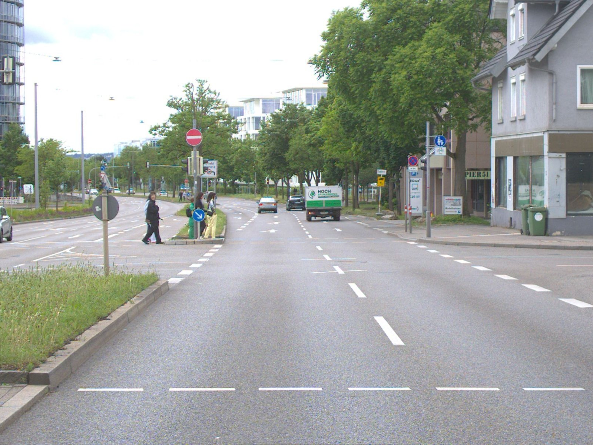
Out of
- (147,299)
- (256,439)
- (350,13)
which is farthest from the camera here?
(350,13)

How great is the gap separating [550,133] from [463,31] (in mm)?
15841

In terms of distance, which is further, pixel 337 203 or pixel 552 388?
pixel 337 203

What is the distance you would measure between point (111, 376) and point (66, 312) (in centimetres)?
312

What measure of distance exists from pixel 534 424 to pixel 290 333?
19.1 feet

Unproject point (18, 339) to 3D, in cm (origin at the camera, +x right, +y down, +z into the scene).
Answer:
(-238, 99, 1087)

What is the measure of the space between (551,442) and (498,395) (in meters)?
1.89

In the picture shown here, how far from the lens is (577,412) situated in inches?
358

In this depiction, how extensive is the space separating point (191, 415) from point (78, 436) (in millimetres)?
963

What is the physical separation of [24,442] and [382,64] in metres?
53.9

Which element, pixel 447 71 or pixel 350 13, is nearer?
pixel 447 71

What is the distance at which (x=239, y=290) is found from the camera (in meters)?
20.1

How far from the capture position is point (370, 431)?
839 centimetres

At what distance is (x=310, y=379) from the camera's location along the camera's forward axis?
10683mm

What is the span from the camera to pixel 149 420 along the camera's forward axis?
28.6ft

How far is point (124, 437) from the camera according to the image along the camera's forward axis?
8236mm

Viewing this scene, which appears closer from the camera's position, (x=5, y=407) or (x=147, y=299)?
(x=5, y=407)

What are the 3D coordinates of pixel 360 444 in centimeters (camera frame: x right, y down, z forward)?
(40, 139, 800)

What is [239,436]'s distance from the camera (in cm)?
824

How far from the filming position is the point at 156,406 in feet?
30.6

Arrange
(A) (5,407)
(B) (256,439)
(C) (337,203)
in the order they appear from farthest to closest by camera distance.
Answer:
(C) (337,203) > (A) (5,407) > (B) (256,439)

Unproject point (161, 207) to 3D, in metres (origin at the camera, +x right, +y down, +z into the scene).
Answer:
(-4.64, -0.52, 43.57)

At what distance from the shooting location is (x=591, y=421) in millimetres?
8815
